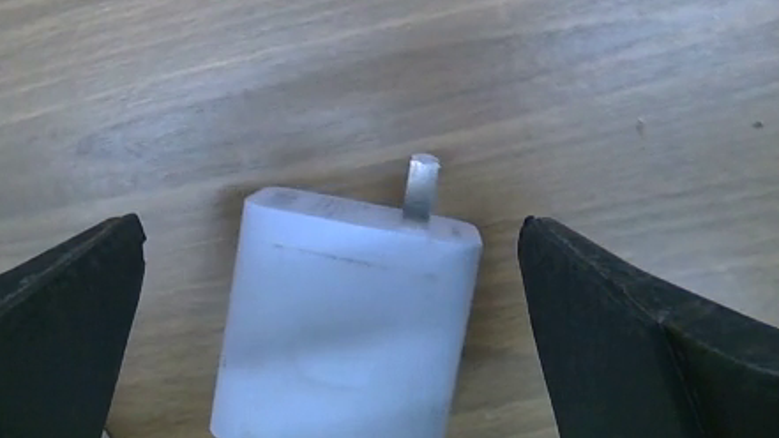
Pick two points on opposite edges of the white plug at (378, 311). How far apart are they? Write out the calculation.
True span: about 5.2 cm
Endpoints: (233, 284), (466, 328)
Apparent span = sqrt((466 - 233)^2 + (328 - 284)^2) = 237 px
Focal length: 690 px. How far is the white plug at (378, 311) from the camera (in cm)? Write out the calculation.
Distance = focal length * true span / apparent span = 690 * 5.2 / 237 = 15.1 cm
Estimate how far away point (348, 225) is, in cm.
14.8
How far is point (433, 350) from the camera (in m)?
0.149
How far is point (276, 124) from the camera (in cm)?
17.9
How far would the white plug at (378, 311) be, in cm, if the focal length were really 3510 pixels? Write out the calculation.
Distance = focal length * true span / apparent span = 3510 * 5.2 / 237 = 77.0 cm
